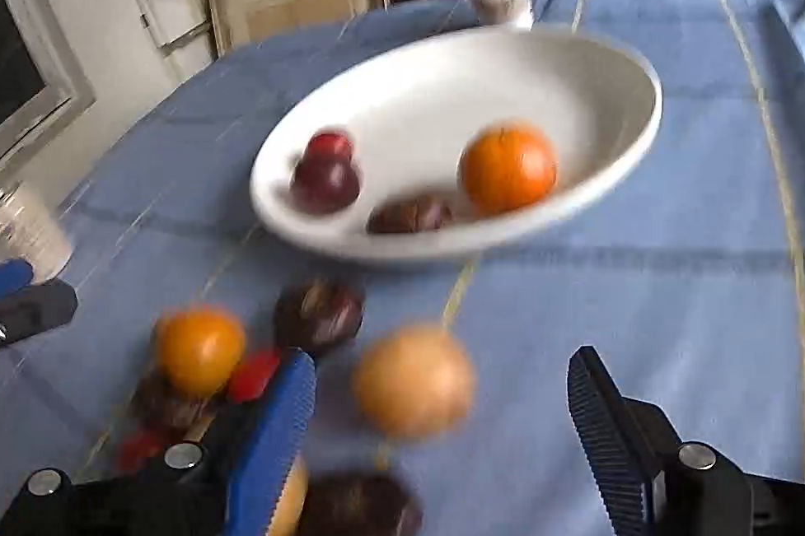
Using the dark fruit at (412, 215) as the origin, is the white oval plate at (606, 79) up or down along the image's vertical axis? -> up
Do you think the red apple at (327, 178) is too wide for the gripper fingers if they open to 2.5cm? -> yes
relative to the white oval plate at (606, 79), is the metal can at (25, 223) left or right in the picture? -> left
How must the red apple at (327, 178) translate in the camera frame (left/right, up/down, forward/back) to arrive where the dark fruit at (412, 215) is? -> right 5.0cm, down 2.2cm, back 4.2cm
